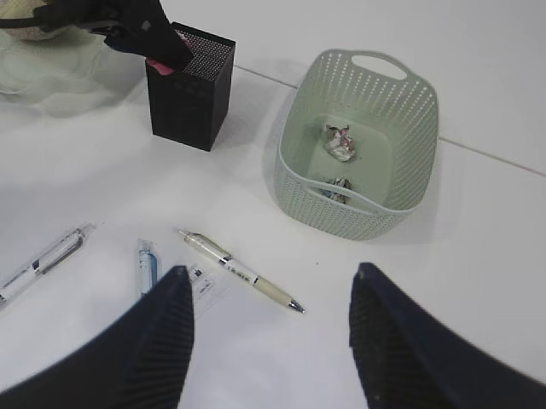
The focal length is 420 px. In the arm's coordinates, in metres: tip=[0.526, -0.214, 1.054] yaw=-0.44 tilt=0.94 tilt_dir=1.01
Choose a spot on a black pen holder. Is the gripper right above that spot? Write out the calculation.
Black pen holder: at (188, 98)
Going straight down, the gripper lands at: (215, 372)
Error right in the picture ≈ -0.042 m
Error up in the picture ≈ 0.256 m
Picture right, in the arm's axes = (cos(yaw), sin(yaw)) = (cos(-0.44), sin(-0.44)) = (0.905, -0.426)
Picture up, in the arm's axes = (-sin(yaw), cos(yaw)) = (0.426, 0.905)
Move = error right × picture right + error up × picture up = -0.042 × (0.905, -0.426) + 0.256 × (0.426, 0.905) = (0.071, 0.250) m
Goal = tip + move = (0.526, -0.214) + (0.071, 0.250) = (0.597, 0.036) m
Length of the move = √(0.071² + 0.250²) = 0.260 m
Lined up (within 0.02 m)? 0.260 ≥ 0.02, so no
